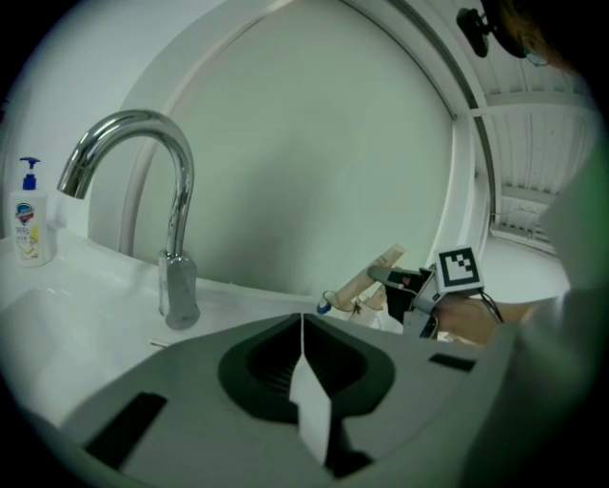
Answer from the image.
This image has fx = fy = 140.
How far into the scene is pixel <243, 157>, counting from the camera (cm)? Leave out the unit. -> 33.6
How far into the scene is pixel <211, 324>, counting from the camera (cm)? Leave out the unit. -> 20.4
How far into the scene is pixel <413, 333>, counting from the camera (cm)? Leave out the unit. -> 16.0
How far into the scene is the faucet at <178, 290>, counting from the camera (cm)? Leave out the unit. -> 11.6
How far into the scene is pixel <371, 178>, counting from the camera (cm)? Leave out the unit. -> 50.4
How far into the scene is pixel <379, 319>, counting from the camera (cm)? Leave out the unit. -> 31.9
